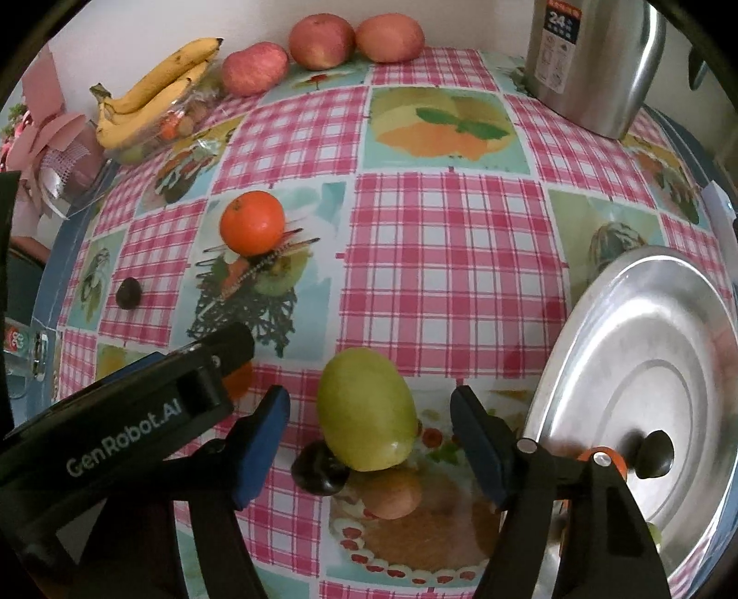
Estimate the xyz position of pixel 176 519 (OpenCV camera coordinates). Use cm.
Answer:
(-13.3, 14.1, 12.4)

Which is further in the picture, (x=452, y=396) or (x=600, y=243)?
(x=600, y=243)

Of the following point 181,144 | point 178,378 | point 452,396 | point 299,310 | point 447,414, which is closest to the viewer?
point 178,378

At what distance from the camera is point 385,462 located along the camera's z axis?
9.7 centimetres

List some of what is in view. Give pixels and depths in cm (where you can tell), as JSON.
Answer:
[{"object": "dark plum", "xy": [318, 469], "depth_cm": 10.6}, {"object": "steel plate", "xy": [646, 368]}, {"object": "steel jug", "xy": [595, 60]}, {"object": "green fruit", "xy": [366, 409], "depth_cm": 9.6}]

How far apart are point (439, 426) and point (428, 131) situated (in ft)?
0.627

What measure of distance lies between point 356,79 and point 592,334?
0.291m

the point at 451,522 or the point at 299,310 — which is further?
the point at 299,310

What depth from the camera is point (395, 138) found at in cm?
17.1

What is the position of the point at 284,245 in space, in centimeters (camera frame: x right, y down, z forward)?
(-5.1, -4.4, 16.3)

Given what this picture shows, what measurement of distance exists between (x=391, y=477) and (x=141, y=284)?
236 millimetres

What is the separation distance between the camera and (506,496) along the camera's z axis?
0.175 ft

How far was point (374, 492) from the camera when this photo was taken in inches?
3.98

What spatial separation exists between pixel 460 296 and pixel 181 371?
12.4 cm

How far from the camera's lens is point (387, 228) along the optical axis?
0.154 meters

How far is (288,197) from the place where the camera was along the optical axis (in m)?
0.174

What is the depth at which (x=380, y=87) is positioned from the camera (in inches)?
7.68

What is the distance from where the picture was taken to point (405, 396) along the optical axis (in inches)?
3.97
